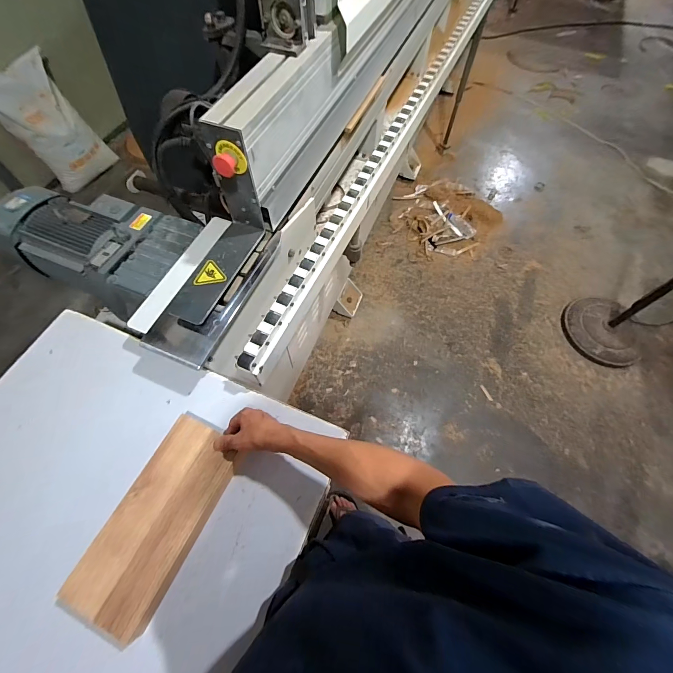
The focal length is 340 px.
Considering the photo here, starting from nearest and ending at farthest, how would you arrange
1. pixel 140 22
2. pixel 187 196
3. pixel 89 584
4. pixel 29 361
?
1. pixel 89 584
2. pixel 29 361
3. pixel 140 22
4. pixel 187 196

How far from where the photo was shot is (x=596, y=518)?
143.8cm

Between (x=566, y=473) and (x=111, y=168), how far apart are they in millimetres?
3130

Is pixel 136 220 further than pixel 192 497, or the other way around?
pixel 136 220

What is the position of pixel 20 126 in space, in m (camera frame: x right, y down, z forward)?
(-1.669, -1.109, 1.771)

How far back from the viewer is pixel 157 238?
0.80m

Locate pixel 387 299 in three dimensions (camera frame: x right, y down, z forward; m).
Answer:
(0.289, -0.208, 1.891)

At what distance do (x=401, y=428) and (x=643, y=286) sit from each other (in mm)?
1773

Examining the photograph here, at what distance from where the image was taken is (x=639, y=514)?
1482 mm

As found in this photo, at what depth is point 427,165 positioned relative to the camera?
2.46m

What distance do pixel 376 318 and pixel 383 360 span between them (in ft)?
0.80

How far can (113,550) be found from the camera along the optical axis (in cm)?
52.4

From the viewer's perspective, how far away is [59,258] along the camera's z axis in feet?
2.89

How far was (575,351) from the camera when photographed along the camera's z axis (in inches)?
70.62

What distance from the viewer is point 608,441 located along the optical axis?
5.219 ft

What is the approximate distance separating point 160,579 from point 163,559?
1.05 inches

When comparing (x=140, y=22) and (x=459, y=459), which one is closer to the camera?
(x=140, y=22)

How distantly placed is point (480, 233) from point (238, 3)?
6.003 ft

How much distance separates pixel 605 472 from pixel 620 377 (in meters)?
0.53

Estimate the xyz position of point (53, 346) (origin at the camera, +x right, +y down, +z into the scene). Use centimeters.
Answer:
(-60.9, 2.2, 72.3)

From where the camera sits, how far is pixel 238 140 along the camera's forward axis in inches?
22.25

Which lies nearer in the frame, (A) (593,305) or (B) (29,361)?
(B) (29,361)

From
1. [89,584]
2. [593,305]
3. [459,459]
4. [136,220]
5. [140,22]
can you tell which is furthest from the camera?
[593,305]
